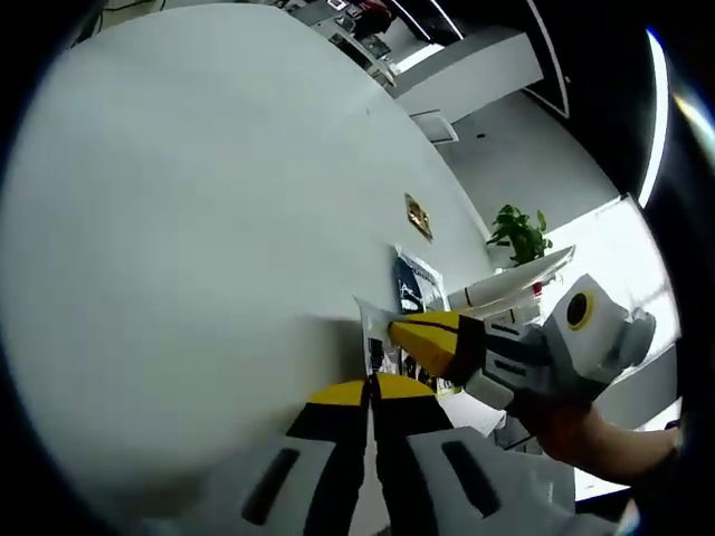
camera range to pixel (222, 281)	10 centimetres
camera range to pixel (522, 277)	24 centimetres
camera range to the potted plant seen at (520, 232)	86 centimetres
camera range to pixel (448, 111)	232 centimetres
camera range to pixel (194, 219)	10 centimetres
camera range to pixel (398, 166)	39 centimetres
